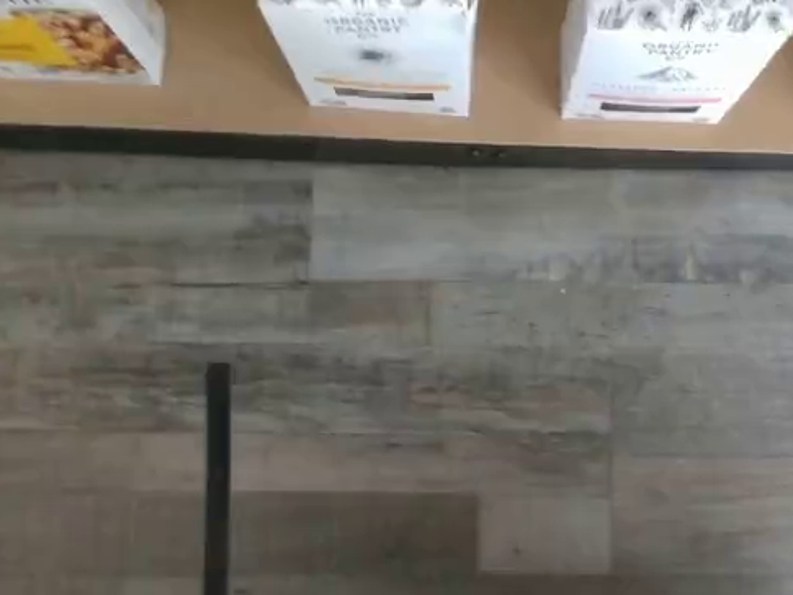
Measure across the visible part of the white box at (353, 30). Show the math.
Real span ≈ 12.2 cm
Edge pixels: (272, 30), (474, 30)
Apparent span = 474 - 272 = 202 px
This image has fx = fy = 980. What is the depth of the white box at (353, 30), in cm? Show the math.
Depth = focal length × real span / apparent span = 980 × 12.2 / 202 = 59.2 cm
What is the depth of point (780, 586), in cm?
79.0
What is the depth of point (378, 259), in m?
0.804
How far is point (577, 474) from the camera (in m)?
0.792
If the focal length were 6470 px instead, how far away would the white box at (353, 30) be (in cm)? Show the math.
Depth = focal length × real span / apparent span = 6470 × 12.2 / 202 = 390.8 cm
